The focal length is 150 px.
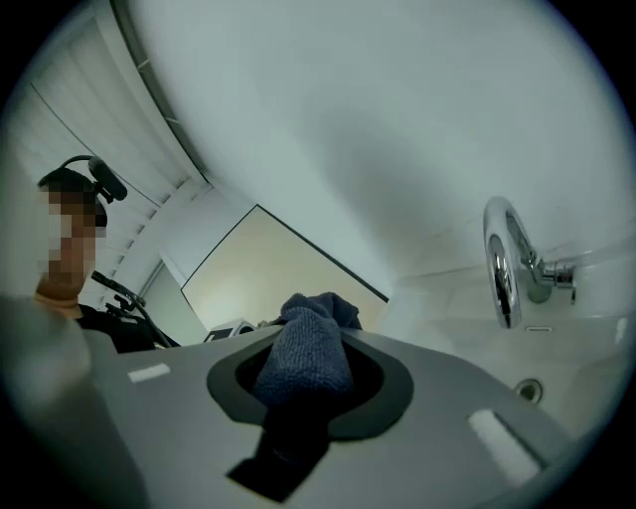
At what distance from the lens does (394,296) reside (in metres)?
0.578

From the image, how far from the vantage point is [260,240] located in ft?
3.388

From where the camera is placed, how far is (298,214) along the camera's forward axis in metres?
0.789

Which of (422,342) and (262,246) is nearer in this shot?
(422,342)

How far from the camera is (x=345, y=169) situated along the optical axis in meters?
0.361

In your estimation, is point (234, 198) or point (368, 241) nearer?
point (368, 241)

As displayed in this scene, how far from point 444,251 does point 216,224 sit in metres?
1.822

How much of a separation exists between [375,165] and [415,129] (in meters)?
0.120

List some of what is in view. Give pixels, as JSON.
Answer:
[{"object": "drain", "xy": [527, 391]}, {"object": "cloth", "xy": [300, 361]}]

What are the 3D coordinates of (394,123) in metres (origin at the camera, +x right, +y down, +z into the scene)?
(0.140, -0.221, 0.200)

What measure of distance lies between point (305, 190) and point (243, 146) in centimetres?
37.4

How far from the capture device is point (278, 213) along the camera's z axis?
0.994m

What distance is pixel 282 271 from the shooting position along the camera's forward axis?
94.5 cm

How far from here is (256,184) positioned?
0.840 meters

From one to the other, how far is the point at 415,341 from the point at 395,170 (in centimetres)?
46.0

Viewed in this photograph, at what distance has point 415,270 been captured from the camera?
48.0cm

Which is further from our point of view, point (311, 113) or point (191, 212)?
point (191, 212)

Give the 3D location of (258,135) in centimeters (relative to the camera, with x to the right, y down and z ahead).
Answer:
(-20.2, -41.2, 45.0)
